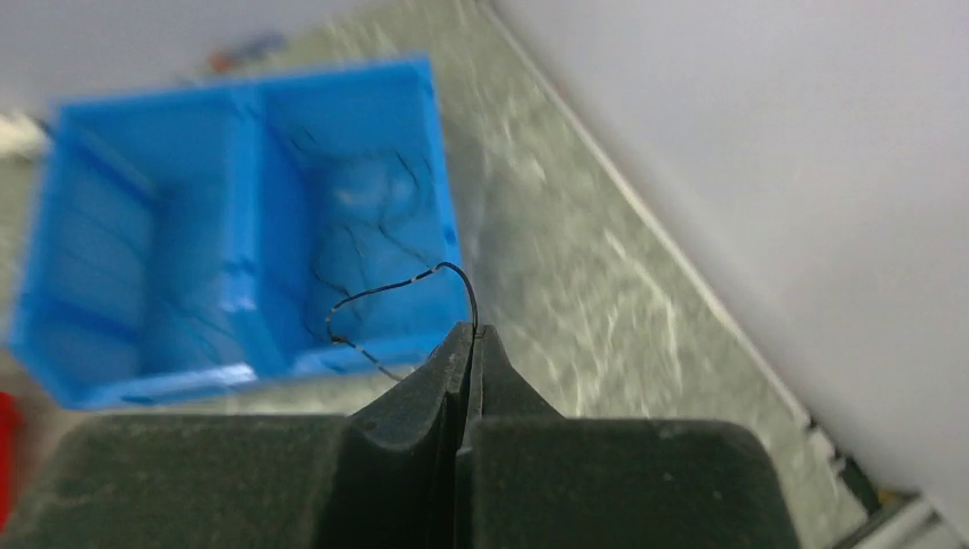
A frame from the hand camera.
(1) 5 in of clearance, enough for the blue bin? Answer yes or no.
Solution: No.
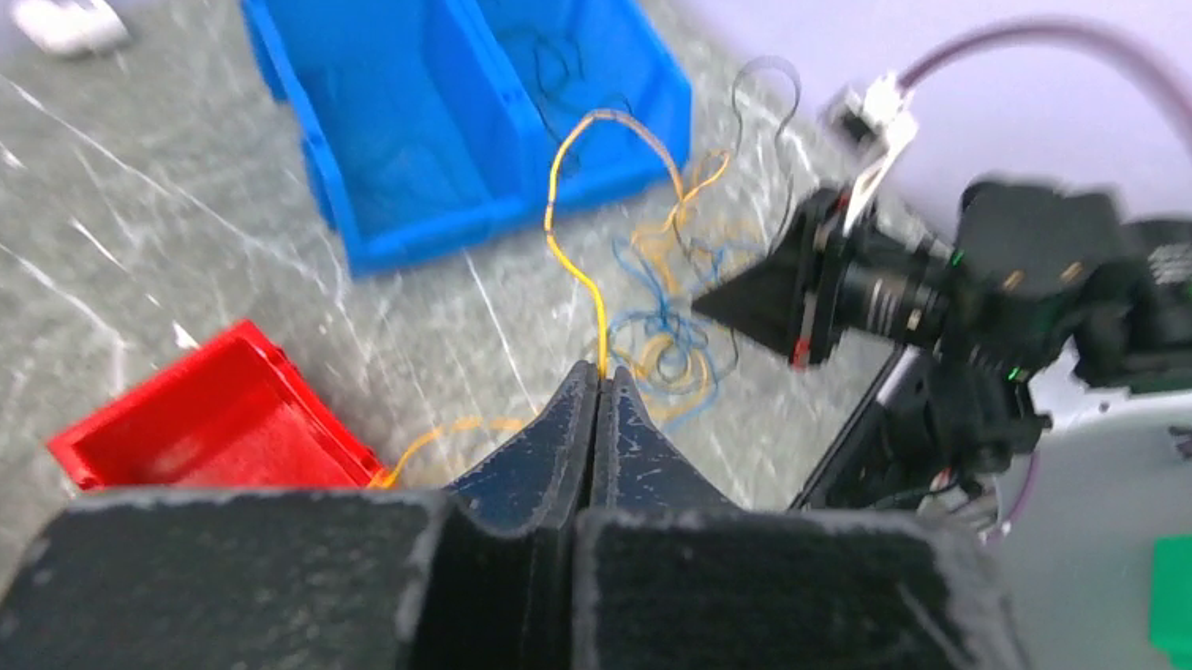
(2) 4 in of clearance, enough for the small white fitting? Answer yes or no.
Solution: Yes.
